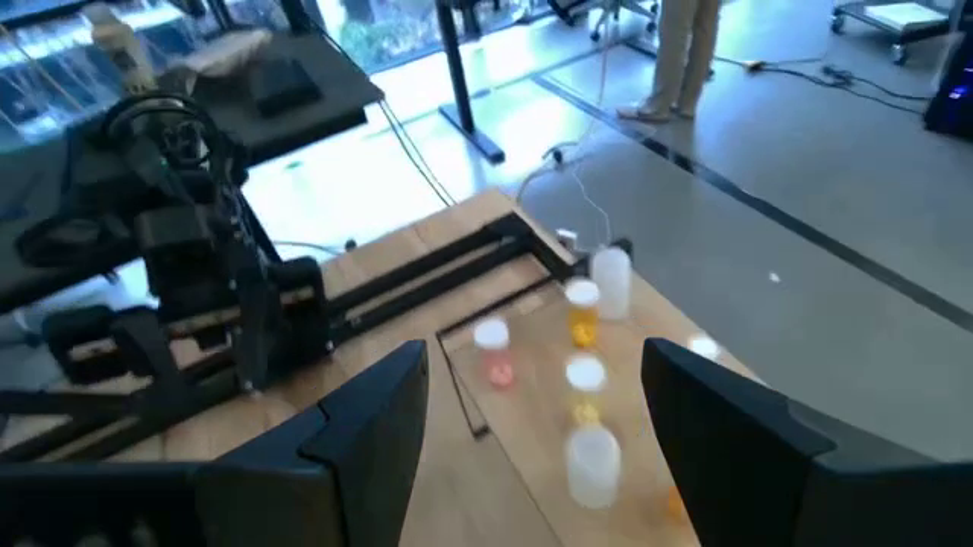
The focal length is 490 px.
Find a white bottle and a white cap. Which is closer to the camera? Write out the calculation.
White bottle: pixel (113, 35), depth ≈ 84.3 cm
White cap: pixel (586, 369), depth ≈ 33.4 cm
Compare the depths: 33.4 < 84.3
Closer: white cap
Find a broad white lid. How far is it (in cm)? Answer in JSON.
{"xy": [583, 289], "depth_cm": 38.6}
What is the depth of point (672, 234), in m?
1.95
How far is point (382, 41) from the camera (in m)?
3.31
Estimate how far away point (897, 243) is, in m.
1.77
